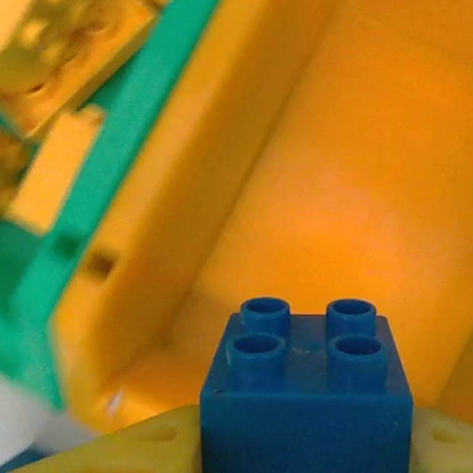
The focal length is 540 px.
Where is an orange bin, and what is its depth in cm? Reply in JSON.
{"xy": [460, 120], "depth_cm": 19.6}
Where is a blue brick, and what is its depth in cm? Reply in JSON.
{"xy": [308, 408], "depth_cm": 7.5}
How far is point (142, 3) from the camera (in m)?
0.192
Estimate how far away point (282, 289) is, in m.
0.195
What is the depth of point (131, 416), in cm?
15.3
